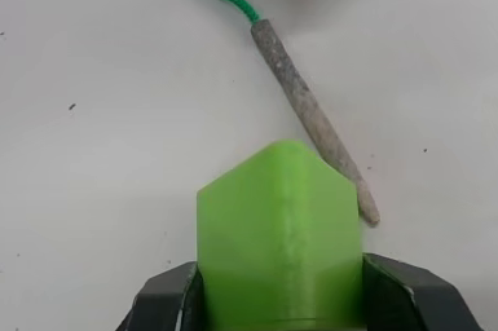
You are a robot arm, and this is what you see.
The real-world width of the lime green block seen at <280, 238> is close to 30 millimetres.
